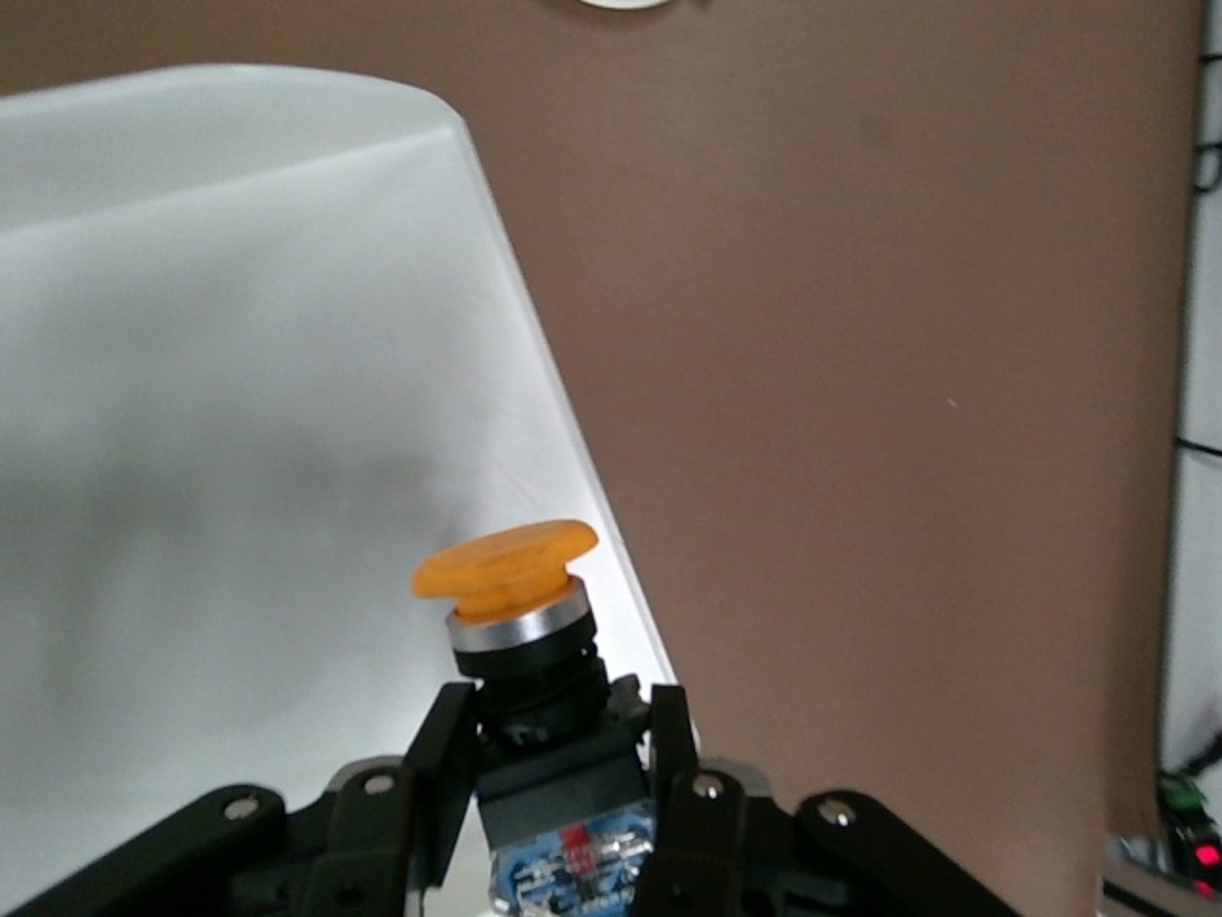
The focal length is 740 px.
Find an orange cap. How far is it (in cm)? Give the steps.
Position in the image: (506, 574)
Endpoints: (427, 597), (586, 552)
Apparent span = sqrt((586 - 427)^2 + (597 - 552)^2) = 165 px
Real span: about 3.5 cm
Depth = focal length * real span / apparent span = 740 * 3.5 / 165 = 15.7 cm
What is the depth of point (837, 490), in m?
0.515
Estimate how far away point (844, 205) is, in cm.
54.7
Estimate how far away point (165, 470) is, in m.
0.247
